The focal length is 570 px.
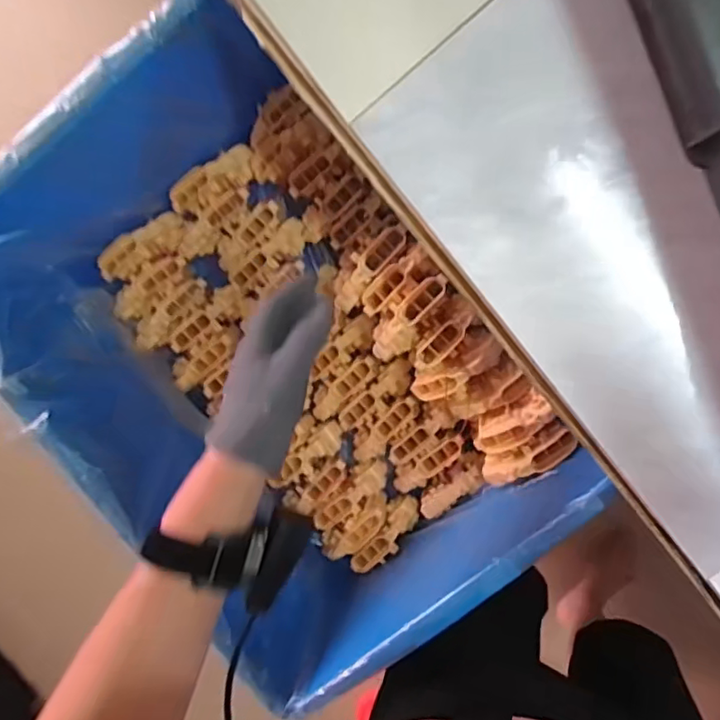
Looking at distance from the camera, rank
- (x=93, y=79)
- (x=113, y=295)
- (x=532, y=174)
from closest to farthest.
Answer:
(x=532, y=174)
(x=93, y=79)
(x=113, y=295)

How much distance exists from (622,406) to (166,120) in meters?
0.483

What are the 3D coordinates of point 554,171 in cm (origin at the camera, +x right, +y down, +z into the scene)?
(12.9, -12.3, 35.5)

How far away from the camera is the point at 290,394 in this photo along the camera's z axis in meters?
0.391

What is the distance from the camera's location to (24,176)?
521 mm

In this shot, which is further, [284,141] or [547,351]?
[284,141]

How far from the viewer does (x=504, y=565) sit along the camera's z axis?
1.531 feet

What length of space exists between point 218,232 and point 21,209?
0.180 metres

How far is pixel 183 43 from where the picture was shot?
486mm

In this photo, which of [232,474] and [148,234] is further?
[148,234]

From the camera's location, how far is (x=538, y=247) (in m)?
0.367

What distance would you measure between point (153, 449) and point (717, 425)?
1.617 ft

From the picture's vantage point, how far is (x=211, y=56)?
0.516 m

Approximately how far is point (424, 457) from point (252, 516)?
0.274m

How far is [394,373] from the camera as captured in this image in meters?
0.645

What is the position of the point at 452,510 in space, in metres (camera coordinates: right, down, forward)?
(0.108, 0.169, 0.627)

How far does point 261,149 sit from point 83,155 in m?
0.165

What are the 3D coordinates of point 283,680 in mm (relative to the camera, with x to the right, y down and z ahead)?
(-65, 293, 532)

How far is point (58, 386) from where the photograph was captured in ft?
1.812

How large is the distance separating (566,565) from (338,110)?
942 mm

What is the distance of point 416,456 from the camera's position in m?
0.631

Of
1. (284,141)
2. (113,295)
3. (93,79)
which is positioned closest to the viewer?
(93,79)
